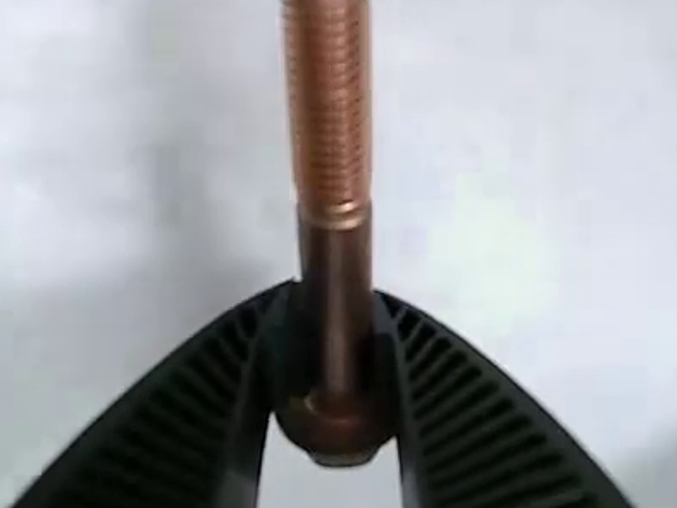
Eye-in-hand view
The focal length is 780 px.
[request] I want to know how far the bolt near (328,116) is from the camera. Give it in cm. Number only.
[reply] 9.4
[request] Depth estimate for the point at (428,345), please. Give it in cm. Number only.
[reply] 11.4
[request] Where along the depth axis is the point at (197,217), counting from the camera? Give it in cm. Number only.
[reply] 13.8
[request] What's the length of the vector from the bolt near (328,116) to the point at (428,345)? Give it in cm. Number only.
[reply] 3.9
